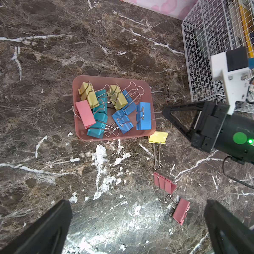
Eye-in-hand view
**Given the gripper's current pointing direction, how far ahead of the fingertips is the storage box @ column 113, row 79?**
roughly 0.273 metres

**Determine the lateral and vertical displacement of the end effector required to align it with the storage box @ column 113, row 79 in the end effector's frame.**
left 0.057 metres / up 0.032 metres

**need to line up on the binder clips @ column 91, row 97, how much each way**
left 0.100 metres / up 0.001 metres

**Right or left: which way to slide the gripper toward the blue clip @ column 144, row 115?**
right

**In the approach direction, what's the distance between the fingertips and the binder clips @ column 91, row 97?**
roughly 0.236 metres

